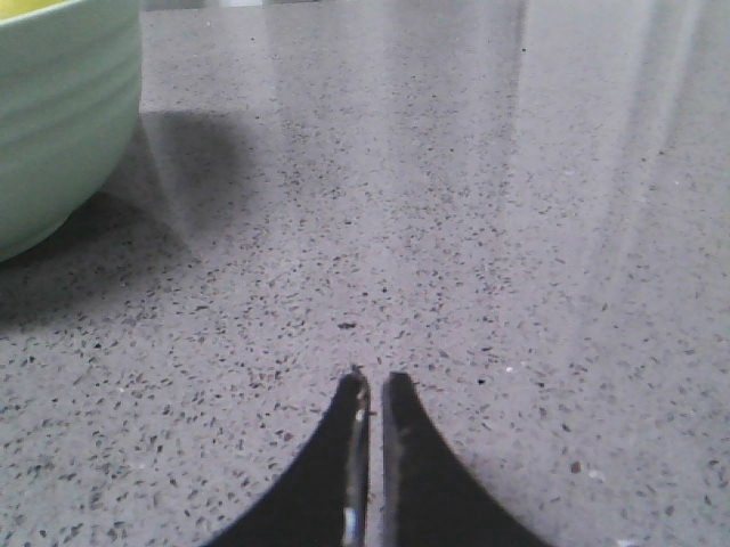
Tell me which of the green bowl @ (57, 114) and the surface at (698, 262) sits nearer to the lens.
green bowl @ (57, 114)
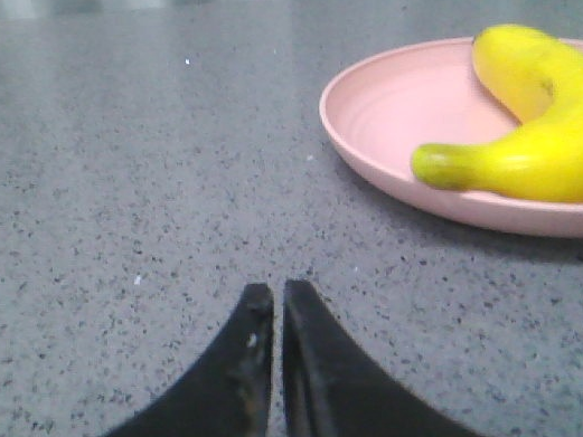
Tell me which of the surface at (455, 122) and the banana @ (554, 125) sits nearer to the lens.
banana @ (554, 125)
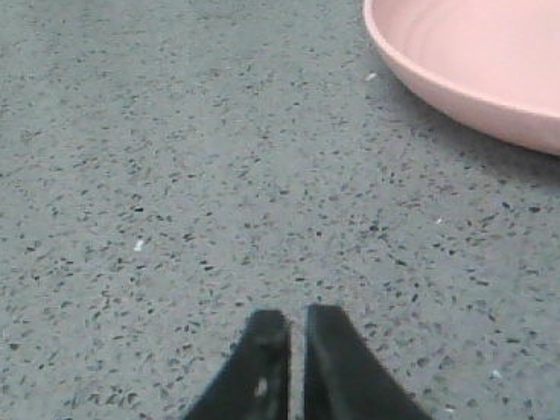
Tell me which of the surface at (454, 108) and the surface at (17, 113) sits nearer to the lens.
surface at (454, 108)
